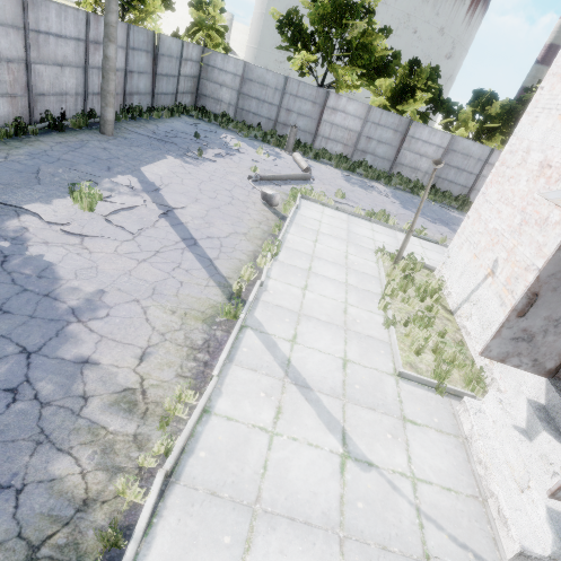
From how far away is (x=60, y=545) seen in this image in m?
3.30

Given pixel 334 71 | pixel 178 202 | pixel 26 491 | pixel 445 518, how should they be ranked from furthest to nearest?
pixel 334 71 → pixel 178 202 → pixel 445 518 → pixel 26 491

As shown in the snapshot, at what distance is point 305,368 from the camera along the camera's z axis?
611 cm

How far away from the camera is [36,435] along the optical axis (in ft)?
13.3

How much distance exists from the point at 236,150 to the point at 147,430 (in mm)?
16104

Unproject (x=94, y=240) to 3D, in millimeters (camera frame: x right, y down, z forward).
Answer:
(-3847, -817, 7664)

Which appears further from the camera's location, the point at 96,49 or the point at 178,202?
the point at 96,49

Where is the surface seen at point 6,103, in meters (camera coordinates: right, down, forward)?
(-8.43, -5.46, 11.52)

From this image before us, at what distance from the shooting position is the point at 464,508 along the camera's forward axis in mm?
4651

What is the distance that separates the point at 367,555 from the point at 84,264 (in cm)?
640

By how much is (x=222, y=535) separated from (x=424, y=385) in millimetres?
4409

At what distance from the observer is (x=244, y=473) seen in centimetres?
429

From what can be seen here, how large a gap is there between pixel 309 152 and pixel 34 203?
18.4 metres

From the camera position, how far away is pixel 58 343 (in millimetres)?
5186

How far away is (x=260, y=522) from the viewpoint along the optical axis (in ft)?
12.7

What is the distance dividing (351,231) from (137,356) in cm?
913

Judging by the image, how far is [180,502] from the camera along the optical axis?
3843mm

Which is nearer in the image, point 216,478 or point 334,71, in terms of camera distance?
point 216,478

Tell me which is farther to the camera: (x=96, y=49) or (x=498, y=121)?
(x=498, y=121)

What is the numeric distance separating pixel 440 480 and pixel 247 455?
2739mm

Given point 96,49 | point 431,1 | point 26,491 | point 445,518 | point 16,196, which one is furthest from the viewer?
point 431,1

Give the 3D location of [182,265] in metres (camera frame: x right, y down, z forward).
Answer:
(-2.07, -0.31, 7.78)

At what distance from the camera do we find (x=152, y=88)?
1966 centimetres
